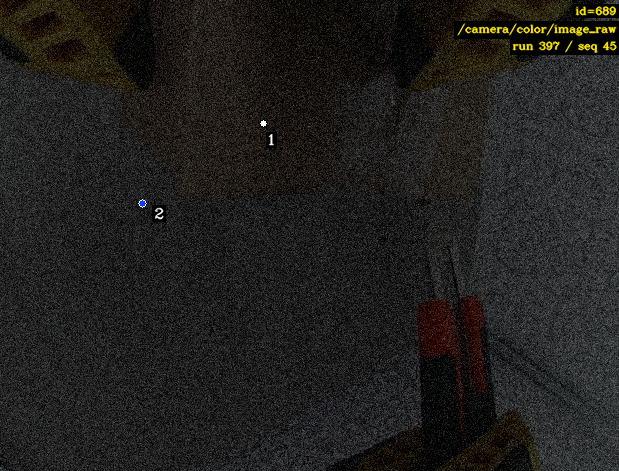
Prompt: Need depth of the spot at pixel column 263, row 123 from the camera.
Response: around 89 mm

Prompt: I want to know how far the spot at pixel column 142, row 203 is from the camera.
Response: around 229 mm

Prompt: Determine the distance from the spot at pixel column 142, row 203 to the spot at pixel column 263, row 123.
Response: around 173 mm

